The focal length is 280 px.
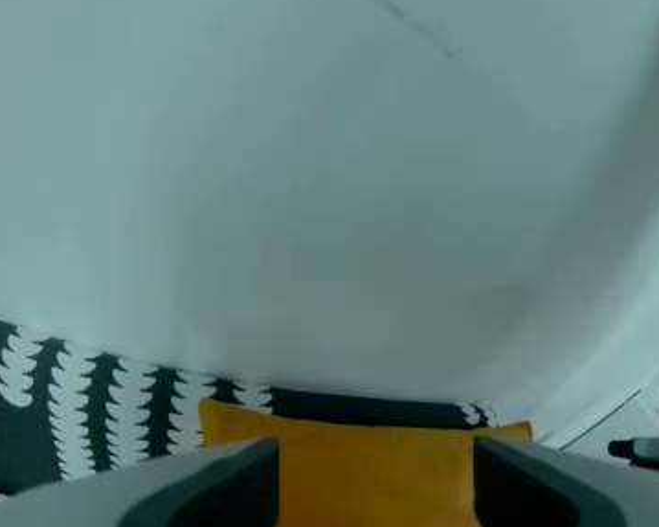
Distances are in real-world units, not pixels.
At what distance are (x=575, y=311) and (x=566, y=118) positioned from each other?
1.074 ft

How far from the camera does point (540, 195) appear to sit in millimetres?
227

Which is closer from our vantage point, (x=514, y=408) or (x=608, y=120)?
(x=608, y=120)

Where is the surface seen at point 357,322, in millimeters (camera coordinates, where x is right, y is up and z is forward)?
(28, -61, 283)

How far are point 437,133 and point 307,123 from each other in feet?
0.31

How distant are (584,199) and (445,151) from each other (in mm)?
194

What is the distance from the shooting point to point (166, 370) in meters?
0.27

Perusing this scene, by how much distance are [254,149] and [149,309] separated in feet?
0.56

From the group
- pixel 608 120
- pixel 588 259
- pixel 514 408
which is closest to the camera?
pixel 608 120

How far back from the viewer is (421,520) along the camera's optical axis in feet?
0.73

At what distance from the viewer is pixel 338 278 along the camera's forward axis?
25.0 cm

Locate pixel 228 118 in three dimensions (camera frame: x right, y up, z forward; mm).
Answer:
(-66, 94, 173)

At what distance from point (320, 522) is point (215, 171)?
0.30 m

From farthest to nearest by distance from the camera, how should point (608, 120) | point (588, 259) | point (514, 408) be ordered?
point (514, 408) → point (588, 259) → point (608, 120)

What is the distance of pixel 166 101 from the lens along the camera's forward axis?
0.527 feet

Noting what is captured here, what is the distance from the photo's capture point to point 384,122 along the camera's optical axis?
18.6 centimetres

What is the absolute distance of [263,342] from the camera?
0.28m

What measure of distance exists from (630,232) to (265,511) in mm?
515

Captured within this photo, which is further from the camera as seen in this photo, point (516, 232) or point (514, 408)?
point (514, 408)

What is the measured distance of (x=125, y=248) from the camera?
205mm

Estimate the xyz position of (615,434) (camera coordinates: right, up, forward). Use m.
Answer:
(1.413, -0.812, 0.764)

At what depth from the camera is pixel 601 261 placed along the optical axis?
0.29 m

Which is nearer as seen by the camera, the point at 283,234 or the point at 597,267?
the point at 283,234
